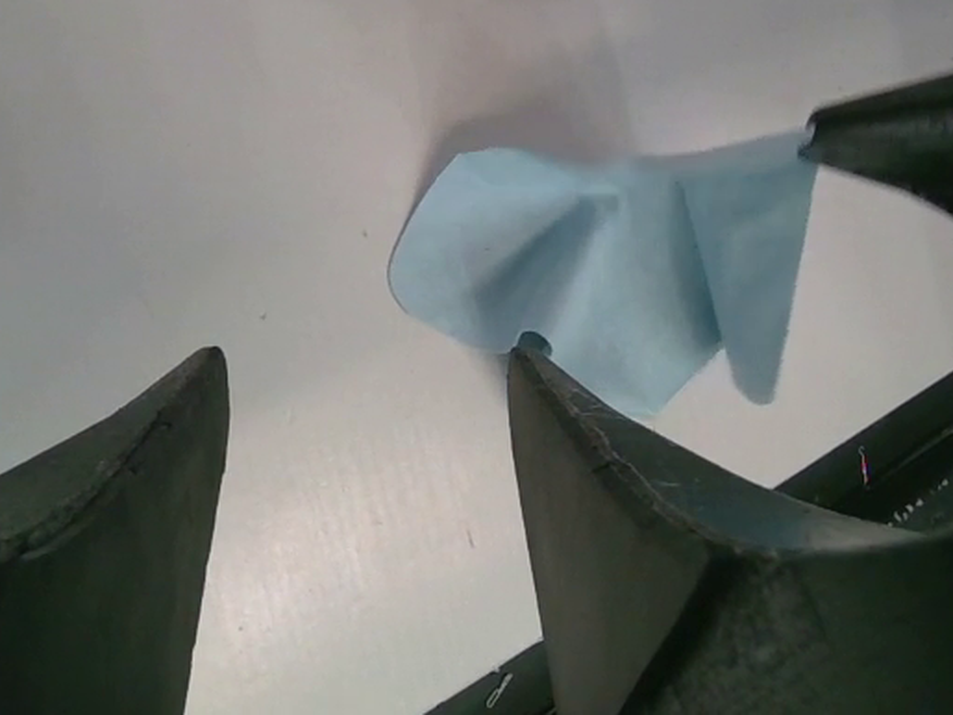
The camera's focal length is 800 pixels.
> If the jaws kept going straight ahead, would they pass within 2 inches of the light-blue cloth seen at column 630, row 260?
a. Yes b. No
b.
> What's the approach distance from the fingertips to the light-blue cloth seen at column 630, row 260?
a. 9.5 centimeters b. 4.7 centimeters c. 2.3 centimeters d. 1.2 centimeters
a.
